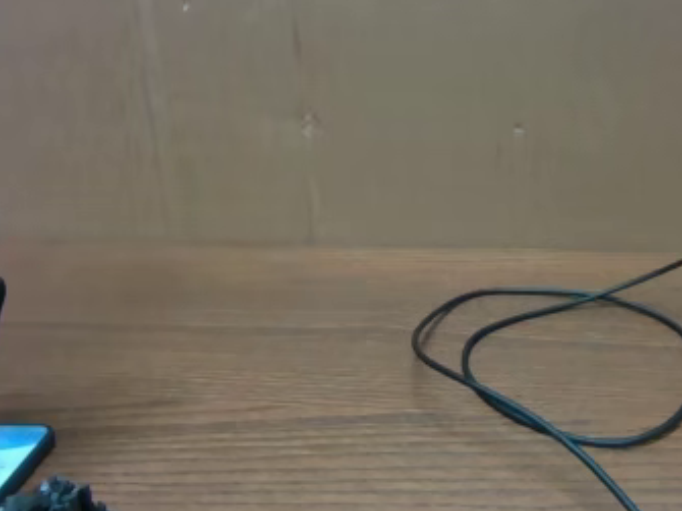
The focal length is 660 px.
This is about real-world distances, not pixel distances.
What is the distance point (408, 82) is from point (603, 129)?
17.5cm

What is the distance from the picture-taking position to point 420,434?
1.256ft

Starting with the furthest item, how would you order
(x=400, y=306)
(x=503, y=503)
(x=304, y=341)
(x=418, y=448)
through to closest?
1. (x=400, y=306)
2. (x=304, y=341)
3. (x=418, y=448)
4. (x=503, y=503)

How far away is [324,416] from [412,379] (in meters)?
0.064

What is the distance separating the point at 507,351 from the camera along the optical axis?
45.3 cm

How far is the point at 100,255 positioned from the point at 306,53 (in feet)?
0.920

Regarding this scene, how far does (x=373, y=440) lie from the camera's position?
1.252 feet

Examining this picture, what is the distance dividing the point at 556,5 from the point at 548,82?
62 mm

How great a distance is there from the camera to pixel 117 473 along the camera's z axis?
1.247 feet

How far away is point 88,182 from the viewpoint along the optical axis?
0.687 meters

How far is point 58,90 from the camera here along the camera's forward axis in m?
0.655

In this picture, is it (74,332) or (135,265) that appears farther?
(135,265)

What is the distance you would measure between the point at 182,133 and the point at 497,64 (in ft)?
0.978

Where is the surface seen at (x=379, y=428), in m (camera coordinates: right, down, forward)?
(0.024, 0.103, 0.391)

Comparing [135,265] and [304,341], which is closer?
[304,341]

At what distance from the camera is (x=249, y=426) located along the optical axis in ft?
1.331

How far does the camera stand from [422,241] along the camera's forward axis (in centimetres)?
63.3

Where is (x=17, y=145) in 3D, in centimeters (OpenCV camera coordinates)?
(-31.1, -10.6, 68.9)

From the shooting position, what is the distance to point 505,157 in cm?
58.3

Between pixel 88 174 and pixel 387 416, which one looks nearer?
pixel 387 416

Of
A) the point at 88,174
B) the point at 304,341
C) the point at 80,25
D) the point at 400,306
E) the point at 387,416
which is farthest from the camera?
the point at 88,174

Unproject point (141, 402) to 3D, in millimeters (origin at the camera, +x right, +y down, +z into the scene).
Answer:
(-126, 94, 440)

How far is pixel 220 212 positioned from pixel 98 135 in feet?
0.439
